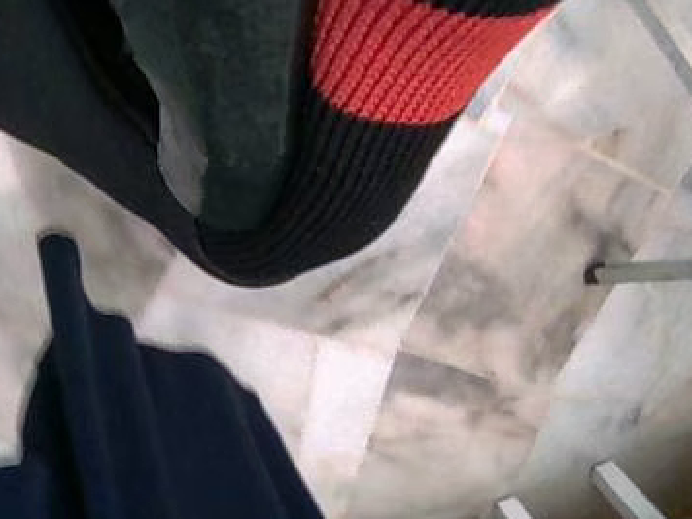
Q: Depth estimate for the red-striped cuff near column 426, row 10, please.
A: 7.0 cm.
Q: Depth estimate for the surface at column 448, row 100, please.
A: 6.6 cm.
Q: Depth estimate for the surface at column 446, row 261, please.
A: 95.8 cm.
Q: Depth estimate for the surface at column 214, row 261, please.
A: 8.9 cm.
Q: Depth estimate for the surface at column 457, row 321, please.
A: 101.9 cm.
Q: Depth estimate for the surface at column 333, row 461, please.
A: 107.6 cm.
